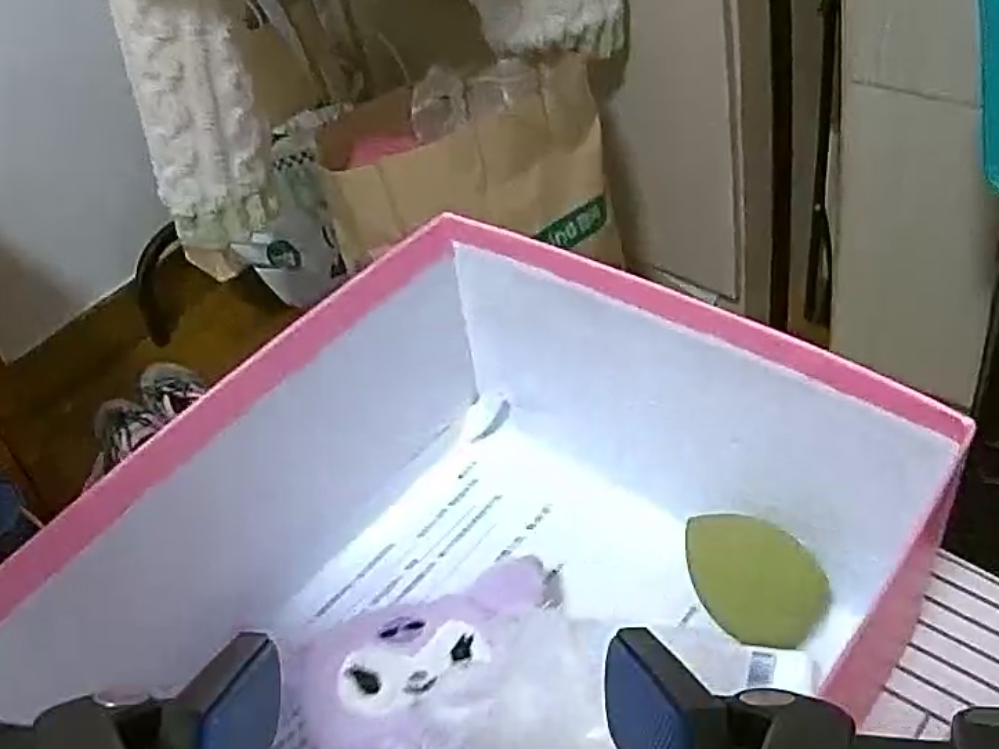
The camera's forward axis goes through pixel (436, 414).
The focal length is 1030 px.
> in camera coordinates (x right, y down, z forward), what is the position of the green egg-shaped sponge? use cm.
(11.0, 5.3, 34.1)
